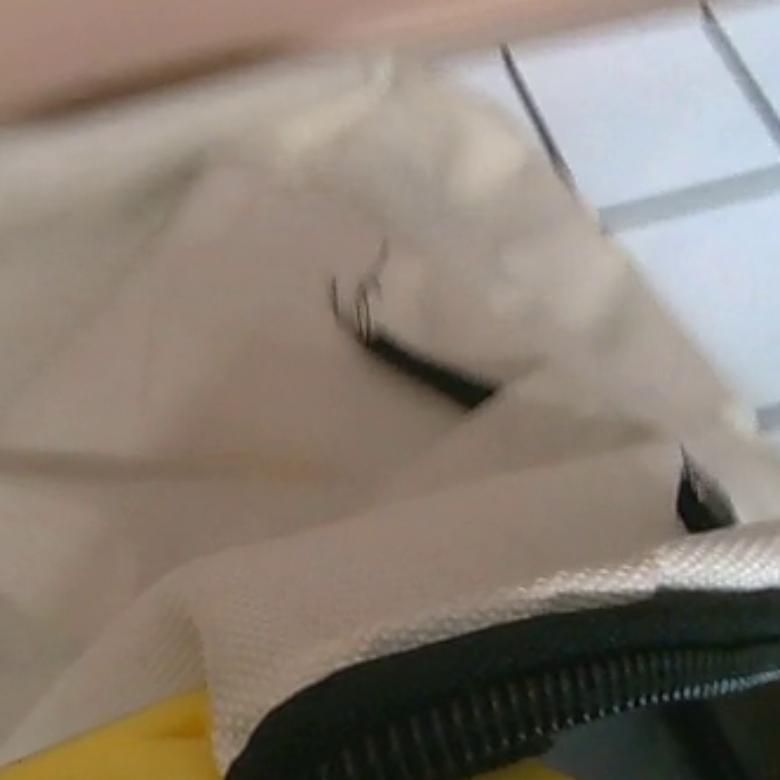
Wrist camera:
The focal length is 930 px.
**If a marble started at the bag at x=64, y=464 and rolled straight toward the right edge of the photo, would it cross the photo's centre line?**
yes

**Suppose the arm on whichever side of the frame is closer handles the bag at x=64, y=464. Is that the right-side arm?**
no

